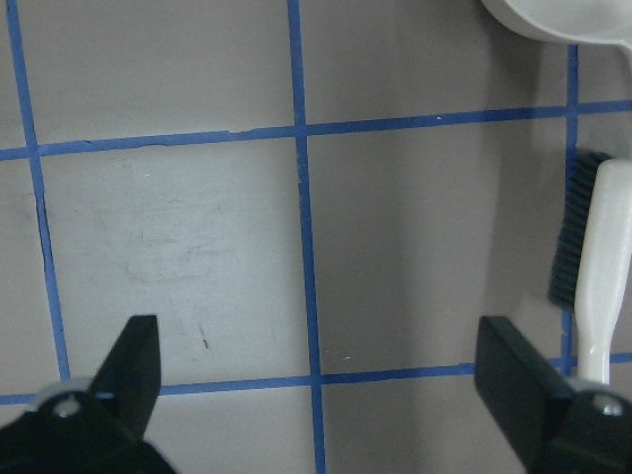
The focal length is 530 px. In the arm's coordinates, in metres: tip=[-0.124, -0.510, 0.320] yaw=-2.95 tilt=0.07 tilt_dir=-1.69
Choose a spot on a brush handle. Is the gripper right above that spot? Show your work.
Brush handle: at (608, 227)
Where the gripper would land: (294, 192)
Offset right in the image ≈ 0.251 m
Offset up in the image ≈ -0.024 m
Image right, in the arm's axes = (cos(yaw), sin(yaw)) = (cos(-2.95), sin(-2.95)) = (-0.982, -0.190)
Image up, in the arm's axes = (-sin(yaw), cos(yaw)) = (0.190, -0.982)
Move = offset right · image right + offset up · image up = 0.251 · (-0.982, -0.190) + (-0.024) · (0.190, -0.982) = (-0.251, -0.024) m
Target = tip + move = (-0.124, -0.510) + (-0.251, -0.024) = (-0.375, -0.534) m
Length of the move = √((-0.251)² + (-0.024)²) = 0.252 m
Lined up (within 0.02 m)? 0.252 ≥ 0.02, so no
